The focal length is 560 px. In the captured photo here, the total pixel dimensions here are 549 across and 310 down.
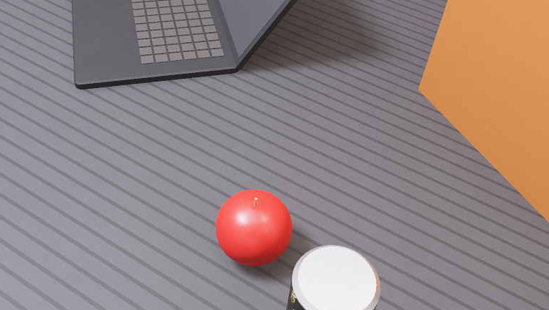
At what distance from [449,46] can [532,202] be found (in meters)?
0.208

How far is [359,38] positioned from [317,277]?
20.24 inches

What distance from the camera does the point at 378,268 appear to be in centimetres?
56.7

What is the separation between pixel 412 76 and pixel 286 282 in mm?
382

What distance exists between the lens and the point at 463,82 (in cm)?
68.4

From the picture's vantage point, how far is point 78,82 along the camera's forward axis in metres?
0.714

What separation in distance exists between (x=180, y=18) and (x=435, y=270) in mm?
506

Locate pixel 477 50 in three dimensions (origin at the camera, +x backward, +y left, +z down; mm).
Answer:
(-649, -234, -120)

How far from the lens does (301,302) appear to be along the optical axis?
0.403 m

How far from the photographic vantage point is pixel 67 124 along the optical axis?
0.678 m

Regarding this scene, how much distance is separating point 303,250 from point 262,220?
8.2cm

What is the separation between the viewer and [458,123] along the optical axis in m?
0.714

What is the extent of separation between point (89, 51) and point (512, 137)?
54.6cm

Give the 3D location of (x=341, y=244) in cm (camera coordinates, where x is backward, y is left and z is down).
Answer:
(-58.4, -6.9, 9.3)

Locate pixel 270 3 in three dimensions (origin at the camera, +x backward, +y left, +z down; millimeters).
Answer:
(-735, 5, -197)

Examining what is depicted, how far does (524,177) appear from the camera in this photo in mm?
637

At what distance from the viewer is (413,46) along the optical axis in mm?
839

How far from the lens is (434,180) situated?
0.655 meters
